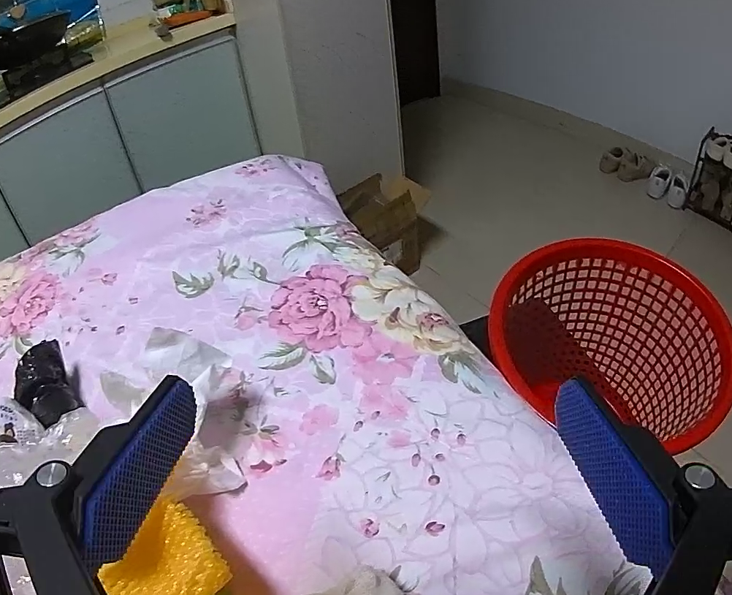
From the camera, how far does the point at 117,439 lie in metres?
0.081

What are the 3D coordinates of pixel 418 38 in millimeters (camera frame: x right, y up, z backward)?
(279, 1374, -2106)

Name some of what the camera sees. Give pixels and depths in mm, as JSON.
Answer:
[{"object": "yellow sponge", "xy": [169, 576], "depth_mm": 151}]

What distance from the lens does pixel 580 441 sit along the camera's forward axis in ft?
0.319

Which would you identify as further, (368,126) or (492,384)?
(368,126)

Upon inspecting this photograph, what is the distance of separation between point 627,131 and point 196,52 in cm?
177.1

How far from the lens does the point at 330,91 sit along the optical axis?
1.022 metres

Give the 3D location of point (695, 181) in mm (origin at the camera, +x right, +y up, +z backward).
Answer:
(1279, 418, -1357)

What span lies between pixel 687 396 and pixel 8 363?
1.934ft

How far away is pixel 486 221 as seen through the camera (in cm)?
147.7

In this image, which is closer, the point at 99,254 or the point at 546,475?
the point at 546,475

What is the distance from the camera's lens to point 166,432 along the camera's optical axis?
96 millimetres

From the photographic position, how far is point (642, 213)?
4.630 ft

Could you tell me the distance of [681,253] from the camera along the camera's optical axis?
48.83 inches

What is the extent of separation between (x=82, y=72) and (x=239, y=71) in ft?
1.452

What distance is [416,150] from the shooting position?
74.05 inches

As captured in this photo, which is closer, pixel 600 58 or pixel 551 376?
pixel 551 376

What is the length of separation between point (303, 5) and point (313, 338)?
2.869 ft
